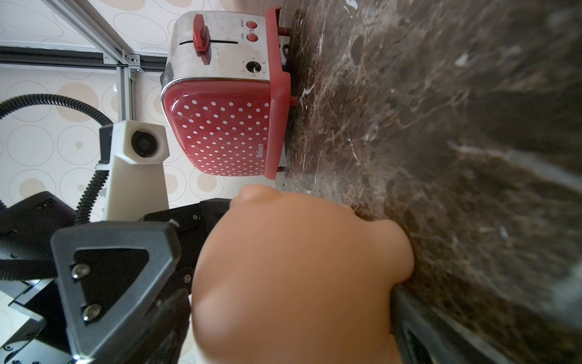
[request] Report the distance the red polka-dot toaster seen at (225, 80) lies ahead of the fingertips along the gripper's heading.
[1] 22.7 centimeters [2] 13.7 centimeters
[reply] [1] 22.7 centimeters
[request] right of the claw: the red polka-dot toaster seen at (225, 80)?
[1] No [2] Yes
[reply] [1] No
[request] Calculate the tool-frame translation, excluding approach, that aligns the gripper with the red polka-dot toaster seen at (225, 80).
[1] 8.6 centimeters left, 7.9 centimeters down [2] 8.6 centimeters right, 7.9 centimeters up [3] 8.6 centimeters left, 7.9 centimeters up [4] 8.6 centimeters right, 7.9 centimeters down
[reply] [3] 8.6 centimeters left, 7.9 centimeters up
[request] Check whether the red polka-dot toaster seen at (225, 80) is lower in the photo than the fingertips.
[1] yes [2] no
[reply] [2] no
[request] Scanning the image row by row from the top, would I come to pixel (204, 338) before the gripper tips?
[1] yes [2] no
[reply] [2] no
